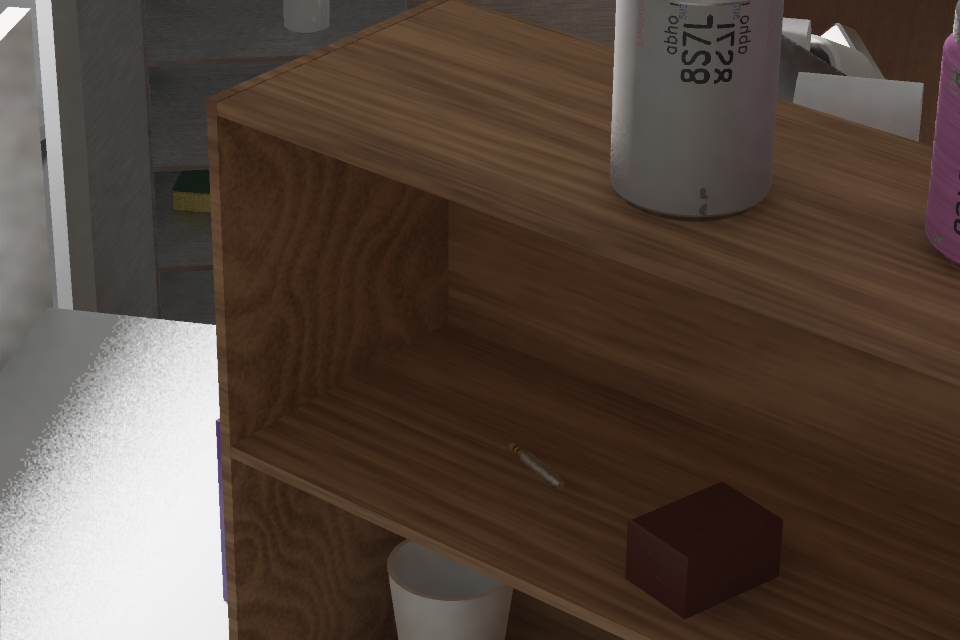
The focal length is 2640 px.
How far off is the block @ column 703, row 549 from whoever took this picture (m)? 1.24 m
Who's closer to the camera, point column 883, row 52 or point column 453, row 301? point column 453, row 301
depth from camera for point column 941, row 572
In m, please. 1.29 m
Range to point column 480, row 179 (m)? 1.22 m
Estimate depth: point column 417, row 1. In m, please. 3.63 m
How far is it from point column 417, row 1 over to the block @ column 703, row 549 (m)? 2.45 m
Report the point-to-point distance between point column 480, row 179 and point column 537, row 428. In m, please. 0.23 m
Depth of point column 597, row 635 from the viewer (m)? 1.53 m
